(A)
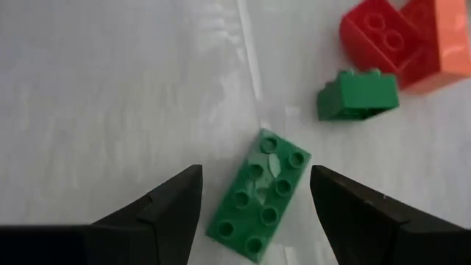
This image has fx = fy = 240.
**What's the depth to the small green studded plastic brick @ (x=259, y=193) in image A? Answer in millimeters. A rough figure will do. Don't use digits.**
One hundred twenty-seven millimetres

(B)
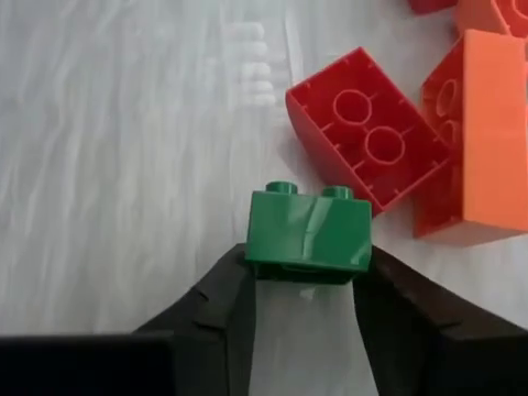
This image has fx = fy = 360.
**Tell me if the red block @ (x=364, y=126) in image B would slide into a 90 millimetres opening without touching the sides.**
Yes

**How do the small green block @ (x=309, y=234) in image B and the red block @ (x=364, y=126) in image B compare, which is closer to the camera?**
The small green block

